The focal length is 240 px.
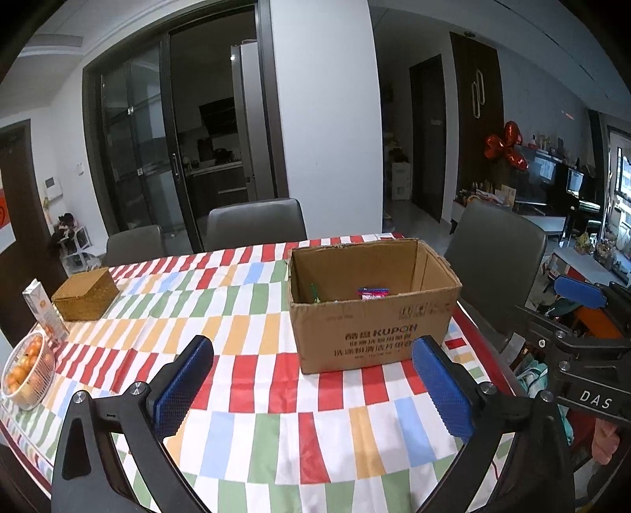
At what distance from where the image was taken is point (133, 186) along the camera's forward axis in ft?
4.686

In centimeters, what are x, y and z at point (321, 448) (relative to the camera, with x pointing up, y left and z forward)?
(-23.6, -1.2, 25.4)

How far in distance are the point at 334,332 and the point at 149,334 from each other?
43.5cm

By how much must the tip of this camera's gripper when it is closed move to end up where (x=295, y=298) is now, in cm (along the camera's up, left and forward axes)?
(-0.9, 2.4, 22.3)

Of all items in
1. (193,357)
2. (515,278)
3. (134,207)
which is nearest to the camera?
(193,357)

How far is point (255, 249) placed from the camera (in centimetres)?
76.7

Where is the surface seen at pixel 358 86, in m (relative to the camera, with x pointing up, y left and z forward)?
(1.060, -0.269, 1.104)

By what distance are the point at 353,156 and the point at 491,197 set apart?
5.578ft

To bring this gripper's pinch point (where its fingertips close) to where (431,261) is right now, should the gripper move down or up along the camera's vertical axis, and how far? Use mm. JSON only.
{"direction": "up", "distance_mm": 46}

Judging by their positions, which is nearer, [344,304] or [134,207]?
[344,304]

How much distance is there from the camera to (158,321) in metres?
0.488

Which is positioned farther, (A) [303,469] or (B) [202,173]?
(B) [202,173]

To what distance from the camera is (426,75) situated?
211.4cm

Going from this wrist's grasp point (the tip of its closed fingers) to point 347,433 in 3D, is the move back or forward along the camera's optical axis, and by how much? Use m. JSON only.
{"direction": "forward", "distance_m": 0.141}

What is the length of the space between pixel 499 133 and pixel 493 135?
0.198 meters

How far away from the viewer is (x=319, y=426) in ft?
0.934

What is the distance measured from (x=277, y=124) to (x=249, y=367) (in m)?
1.314

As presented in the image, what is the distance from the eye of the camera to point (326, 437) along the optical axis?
26.8 cm

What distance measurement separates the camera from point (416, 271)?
427 millimetres

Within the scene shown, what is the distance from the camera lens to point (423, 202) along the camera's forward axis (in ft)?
10.228

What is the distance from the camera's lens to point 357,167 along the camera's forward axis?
1.378m

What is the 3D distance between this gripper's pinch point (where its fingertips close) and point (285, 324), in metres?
0.348

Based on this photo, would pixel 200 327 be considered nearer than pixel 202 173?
Yes

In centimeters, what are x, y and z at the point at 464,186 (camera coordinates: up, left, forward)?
(88.6, -163.1, 212.6)

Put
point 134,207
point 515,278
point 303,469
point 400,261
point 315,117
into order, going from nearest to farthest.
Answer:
1. point 303,469
2. point 400,261
3. point 515,278
4. point 315,117
5. point 134,207

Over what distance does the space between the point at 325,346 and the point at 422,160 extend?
345.6cm

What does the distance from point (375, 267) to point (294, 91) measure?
4.057 ft
